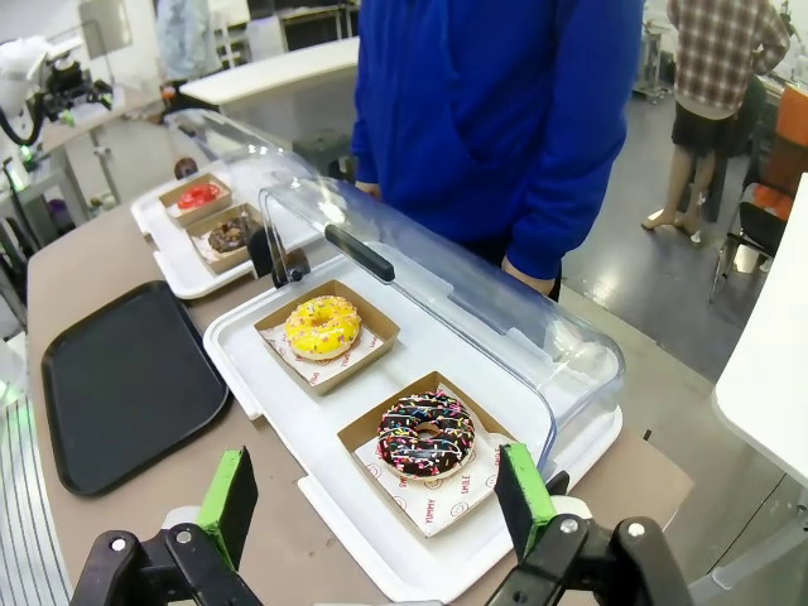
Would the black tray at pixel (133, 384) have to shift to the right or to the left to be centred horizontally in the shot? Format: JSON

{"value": "right"}

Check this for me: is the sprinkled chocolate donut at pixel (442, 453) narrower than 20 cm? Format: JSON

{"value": true}

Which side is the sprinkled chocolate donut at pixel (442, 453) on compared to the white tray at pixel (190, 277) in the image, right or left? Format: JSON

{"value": "right"}

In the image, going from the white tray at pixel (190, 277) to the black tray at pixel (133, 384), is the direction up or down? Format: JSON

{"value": "down"}

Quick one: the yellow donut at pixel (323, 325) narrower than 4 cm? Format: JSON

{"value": false}

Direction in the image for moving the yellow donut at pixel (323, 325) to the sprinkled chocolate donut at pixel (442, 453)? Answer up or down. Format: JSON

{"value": "down"}

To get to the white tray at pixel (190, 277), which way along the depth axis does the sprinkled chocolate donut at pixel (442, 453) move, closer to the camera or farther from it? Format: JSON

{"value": "farther"}

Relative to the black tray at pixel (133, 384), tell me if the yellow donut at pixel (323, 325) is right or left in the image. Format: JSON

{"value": "right"}

